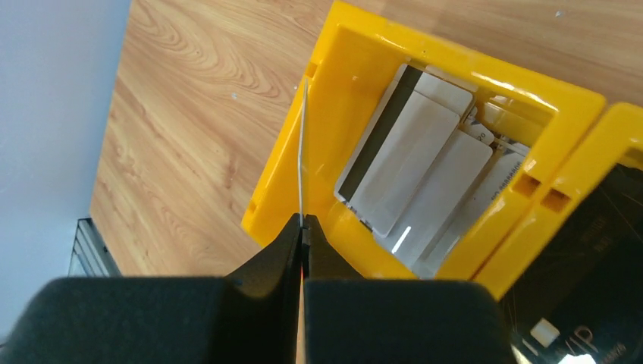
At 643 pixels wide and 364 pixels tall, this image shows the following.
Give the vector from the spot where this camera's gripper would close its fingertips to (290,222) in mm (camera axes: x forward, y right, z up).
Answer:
(-18, -6, 2)

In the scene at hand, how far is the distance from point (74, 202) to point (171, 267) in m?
0.329

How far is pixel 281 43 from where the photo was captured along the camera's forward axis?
11.29 inches

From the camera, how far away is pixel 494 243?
4.67 inches

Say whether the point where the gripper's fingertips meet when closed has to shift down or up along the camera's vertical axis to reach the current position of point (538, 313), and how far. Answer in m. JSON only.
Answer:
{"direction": "down", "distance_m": 0.048}

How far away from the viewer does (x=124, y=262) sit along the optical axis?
1.660ft

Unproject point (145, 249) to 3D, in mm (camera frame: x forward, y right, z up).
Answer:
(459, -244, -99)

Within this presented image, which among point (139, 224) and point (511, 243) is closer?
point (511, 243)

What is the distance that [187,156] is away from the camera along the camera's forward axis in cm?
38.5

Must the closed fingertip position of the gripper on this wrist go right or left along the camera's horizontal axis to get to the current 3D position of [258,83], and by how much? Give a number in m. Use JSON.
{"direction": "left", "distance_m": 0.050}

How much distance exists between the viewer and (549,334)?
15.8cm

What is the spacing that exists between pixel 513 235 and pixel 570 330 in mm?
83

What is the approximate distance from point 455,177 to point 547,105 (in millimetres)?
79

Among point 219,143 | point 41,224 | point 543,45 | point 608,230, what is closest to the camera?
point 608,230

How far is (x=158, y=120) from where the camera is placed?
0.425 metres

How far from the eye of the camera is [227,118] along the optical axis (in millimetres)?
337

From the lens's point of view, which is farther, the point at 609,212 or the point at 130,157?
the point at 130,157

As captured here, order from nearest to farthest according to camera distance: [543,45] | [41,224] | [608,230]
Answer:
[608,230] → [543,45] → [41,224]

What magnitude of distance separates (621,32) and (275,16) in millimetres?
240

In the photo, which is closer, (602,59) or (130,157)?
(602,59)

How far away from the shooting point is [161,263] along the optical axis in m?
0.431

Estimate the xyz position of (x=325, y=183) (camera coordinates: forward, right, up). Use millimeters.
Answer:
(230, 5, -2)

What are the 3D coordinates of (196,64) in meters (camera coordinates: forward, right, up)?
(0.368, -0.138, 0.131)

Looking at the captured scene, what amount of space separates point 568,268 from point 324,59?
0.157m

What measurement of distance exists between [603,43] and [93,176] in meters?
0.707

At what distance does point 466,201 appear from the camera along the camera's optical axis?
0.182m

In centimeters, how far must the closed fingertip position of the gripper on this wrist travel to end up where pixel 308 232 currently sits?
3.1
